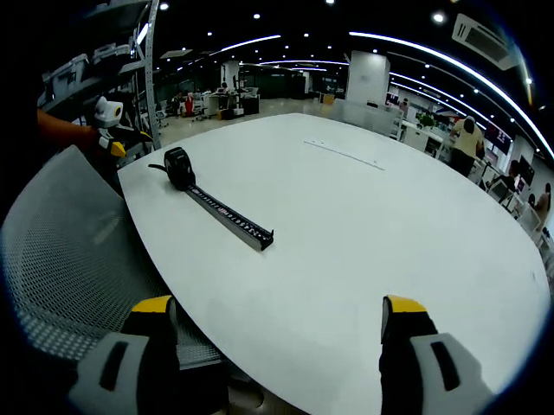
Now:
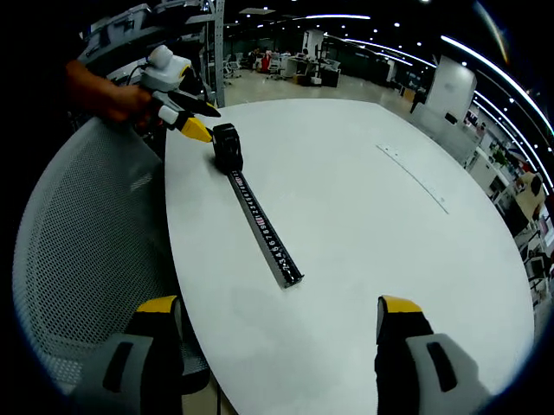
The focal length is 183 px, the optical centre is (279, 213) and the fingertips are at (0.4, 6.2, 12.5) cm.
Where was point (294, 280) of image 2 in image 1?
[267, 240]
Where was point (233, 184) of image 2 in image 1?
[191, 195]
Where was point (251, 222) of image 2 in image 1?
[216, 215]
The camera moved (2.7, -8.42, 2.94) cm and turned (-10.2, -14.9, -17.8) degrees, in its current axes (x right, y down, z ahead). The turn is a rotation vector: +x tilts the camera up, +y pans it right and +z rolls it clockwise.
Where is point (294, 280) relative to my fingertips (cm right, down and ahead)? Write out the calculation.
Match in image 1: (267, 240)
Lens distortion: small
Corrected for the turn = (267, 240) rotated by (10.2, 14.9, 17.8) degrees = (312, 210)
Parallax in y = 210 − 280 = -70 px
Pixels from centre = 210 − 213 = -3 px
Depth = (focal length × move down − pixels from centre × move ahead) / parallax = (183 × (-8.42) − (-3) × 2.94) / (-70) = (-1540.86 − (-8.82)) / (-70) = -1532.04 / (-70) = 21.9 cm
Right of the camera ≈ 1.9 cm
Down from the camera ≈ 8.3 cm
Offset = (right, down, depth) − fingertips = (1.9, 8.3, 21.9) − (0.4, 6.2, 12.5) = (1.5, 2.1, 9.4) cm
If I closed now, would that point be between the fingertips? no
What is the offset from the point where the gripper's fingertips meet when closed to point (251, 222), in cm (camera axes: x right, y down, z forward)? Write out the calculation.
Match in image 1: (216, 215)
Lens distortion: small
Corrected for the turn = (216, 215) rotated by (10.2, 14.9, 17.8) degrees = (272, 172)
Parallax in y = 172 − 222 = -50 px
Pixels from centre = 172 − 213 = -41 px
Depth = (focal length × move down − pixels from centre × move ahead) / parallax = (183 × (-8.42) − (-41) × 2.94) / (-50) = (-1540.86 − (-120.54)) / (-50) = -1420.32 / (-50) = 28.4 cm
Right of the camera = (x − centre x) × depth / focal length = (251 − 279) × 28.4 / 183 = -4.3 cm
Down from the camera = (y − centre y) × depth / focal length = (222 − 213) × 28.4 / 183 = 1.4 cm
Offset = (right, down, depth) − fingertips = (-4.3, 1.4, 28.4) − (0.4, 6.2, 12.5) = (-4.7, -4.8, 15.9) cm
If I closed now, would that point be between the fingertips? no
